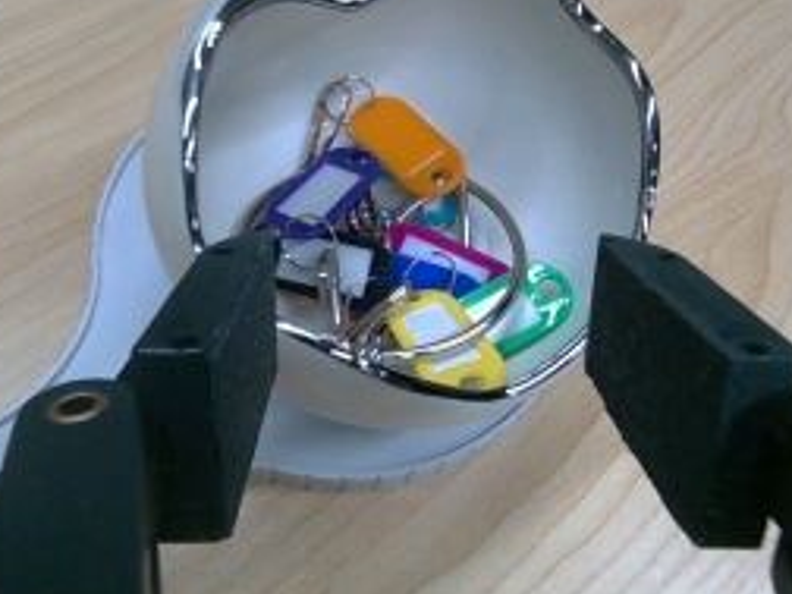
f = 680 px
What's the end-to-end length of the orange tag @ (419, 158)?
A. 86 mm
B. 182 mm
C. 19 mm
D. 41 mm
D
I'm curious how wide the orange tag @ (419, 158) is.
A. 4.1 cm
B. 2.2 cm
B
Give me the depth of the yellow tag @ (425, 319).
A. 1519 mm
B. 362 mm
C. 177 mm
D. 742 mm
C
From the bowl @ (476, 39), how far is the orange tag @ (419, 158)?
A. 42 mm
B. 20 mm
A
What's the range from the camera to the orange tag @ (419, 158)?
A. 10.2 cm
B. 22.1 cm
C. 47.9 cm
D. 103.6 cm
B
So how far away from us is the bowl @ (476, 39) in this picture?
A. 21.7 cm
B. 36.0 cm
A
